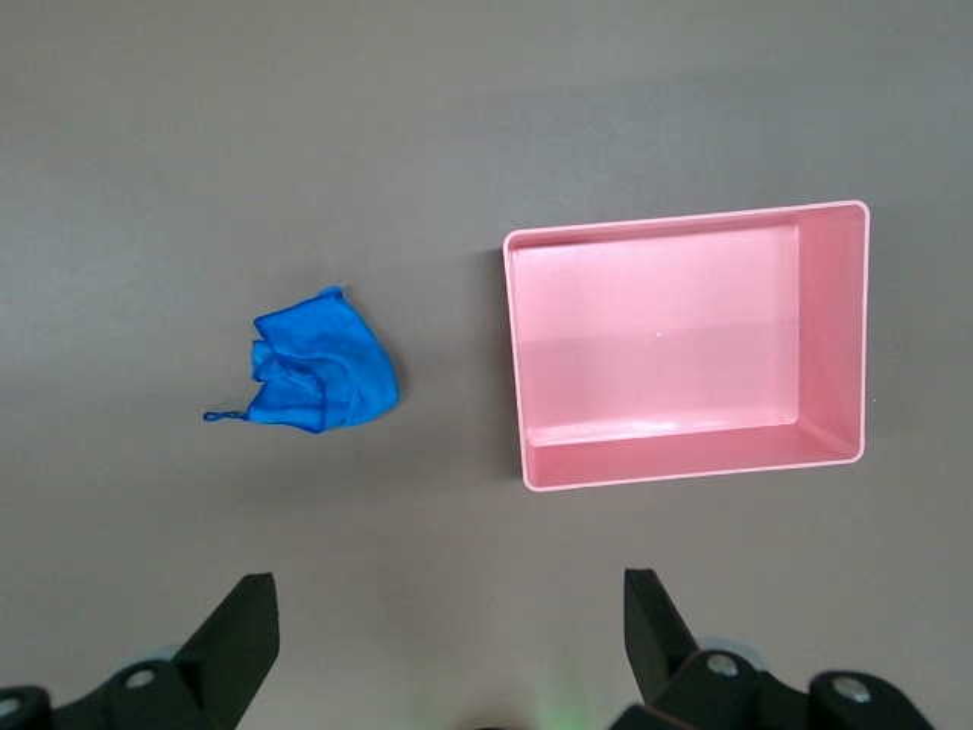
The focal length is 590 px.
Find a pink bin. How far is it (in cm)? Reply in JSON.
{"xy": [690, 345], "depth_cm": 62.7}
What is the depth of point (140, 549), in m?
0.681
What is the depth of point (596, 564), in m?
0.680
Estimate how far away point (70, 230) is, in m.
0.611
